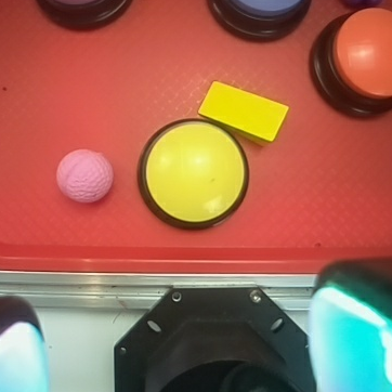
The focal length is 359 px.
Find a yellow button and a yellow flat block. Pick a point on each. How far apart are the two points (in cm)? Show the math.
Yellow button: at (192, 172), depth ≈ 25.5 cm
Yellow flat block: at (244, 109), depth ≈ 28.2 cm
Offset in the image plane ≈ 6.6 cm
Depth offset = 28.2 − 25.5 = 2.7 cm
Straight-line distance = √(offset in the image plane² + depth offset²) = √(6.6² + 2.7²) = 7.1 cm
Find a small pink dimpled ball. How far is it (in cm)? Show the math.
Location: (83, 174)
Edges: (56, 176), (113, 176)
Span in the image = 113 − 56 = 57 px
Real span ≈ 4.0 cm
Distance from the camera = focal length × real span ÷ span in the image = 359 × 4.0 ÷ 57 = 25.2 cm
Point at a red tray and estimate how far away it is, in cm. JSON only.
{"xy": [341, 219], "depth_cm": 29.4}
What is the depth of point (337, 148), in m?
0.297
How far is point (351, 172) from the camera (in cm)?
29.7
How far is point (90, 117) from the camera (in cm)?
29.2
